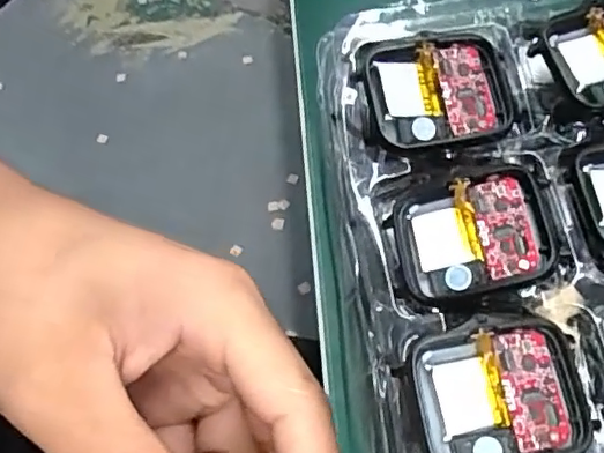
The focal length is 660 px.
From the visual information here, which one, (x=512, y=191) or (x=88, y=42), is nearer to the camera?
(x=512, y=191)

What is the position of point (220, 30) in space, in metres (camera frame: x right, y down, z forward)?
(-0.138, -0.341, 1.190)

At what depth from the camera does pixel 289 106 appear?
115.2 cm

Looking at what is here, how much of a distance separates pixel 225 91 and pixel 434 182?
102.1cm

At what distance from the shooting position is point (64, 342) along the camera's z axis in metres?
0.183

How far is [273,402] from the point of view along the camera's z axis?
180mm

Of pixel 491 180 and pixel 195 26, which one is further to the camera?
pixel 195 26

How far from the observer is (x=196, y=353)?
19.1cm

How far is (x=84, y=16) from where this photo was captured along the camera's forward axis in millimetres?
1251

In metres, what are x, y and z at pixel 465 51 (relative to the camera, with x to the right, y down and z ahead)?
(0.053, -0.056, 0.208)

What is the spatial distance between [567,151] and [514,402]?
79 mm

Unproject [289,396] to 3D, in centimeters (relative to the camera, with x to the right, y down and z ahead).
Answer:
(-0.3, 4.5, 18.0)

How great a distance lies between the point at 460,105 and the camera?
204 millimetres

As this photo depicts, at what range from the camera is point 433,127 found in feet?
0.657

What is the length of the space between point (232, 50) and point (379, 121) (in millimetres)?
1012

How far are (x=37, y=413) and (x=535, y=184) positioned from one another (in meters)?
0.147

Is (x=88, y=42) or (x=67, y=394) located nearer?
(x=67, y=394)

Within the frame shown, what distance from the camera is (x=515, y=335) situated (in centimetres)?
17.1

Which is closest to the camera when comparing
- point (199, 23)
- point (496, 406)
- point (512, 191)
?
point (496, 406)

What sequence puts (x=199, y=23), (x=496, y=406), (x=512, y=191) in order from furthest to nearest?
(x=199, y=23) → (x=512, y=191) → (x=496, y=406)

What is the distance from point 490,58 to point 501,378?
103 millimetres

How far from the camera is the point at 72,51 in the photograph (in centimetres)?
121.1
